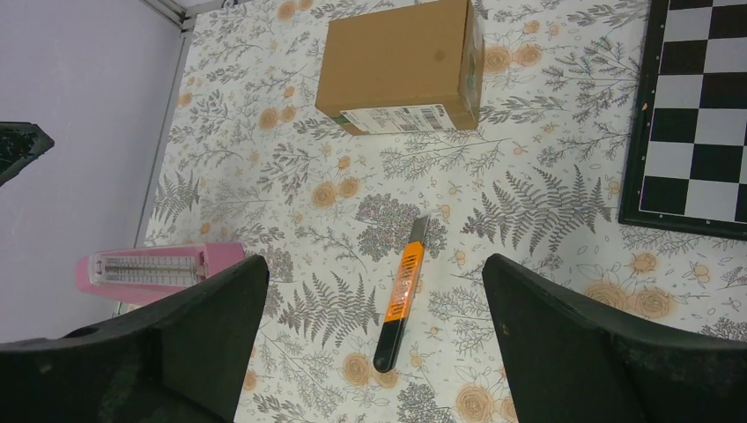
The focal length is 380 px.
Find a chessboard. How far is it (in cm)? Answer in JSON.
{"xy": [685, 167], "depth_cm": 35.8}
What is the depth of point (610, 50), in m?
0.43
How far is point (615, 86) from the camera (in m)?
0.42
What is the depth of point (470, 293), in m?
0.44
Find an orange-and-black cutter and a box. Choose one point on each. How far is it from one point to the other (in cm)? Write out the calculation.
Orange-and-black cutter: at (408, 273), depth ≈ 45.6 cm
Box: at (400, 79), depth ≈ 42.0 cm
Gap in the image plane ≈ 21.9 cm
Depth gap = 45.6 - 42.0 = 3.6 cm
Total distance = sqrt(gap in the image plane^2 + depth gap^2) = sqrt(21.9^2 + 3.6^2) = 22.2 cm
